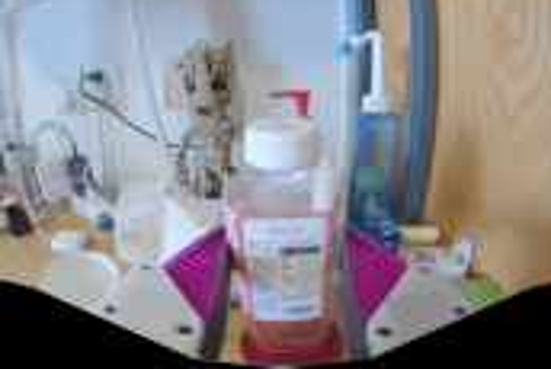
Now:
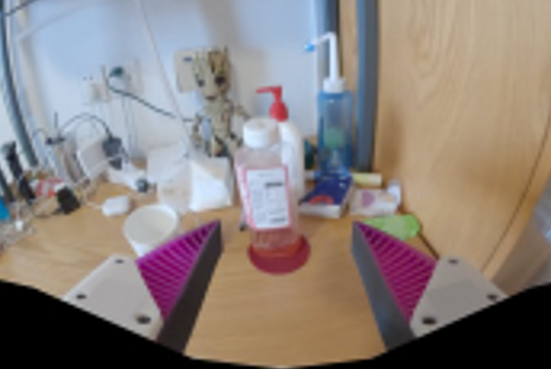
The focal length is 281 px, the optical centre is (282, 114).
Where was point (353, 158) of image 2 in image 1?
[399, 207]
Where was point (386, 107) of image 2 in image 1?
[449, 132]
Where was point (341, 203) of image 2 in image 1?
hidden
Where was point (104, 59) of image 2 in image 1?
[84, 61]
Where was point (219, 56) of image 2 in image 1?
[219, 51]
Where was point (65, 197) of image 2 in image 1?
[15, 215]
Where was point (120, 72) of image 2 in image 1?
[99, 77]
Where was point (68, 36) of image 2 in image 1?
[51, 29]
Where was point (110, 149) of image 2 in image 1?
[74, 169]
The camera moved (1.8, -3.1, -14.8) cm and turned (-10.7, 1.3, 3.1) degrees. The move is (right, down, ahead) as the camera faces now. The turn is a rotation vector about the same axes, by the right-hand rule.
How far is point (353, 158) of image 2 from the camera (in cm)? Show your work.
Same point in image 1: (399, 207)
Lens distortion: too large to triangulate
Depth by eye ≈ 50.6 cm
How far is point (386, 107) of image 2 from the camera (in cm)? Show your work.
Same point in image 1: (449, 132)
Lens distortion: too large to triangulate
Depth by eye ≈ 43.0 cm
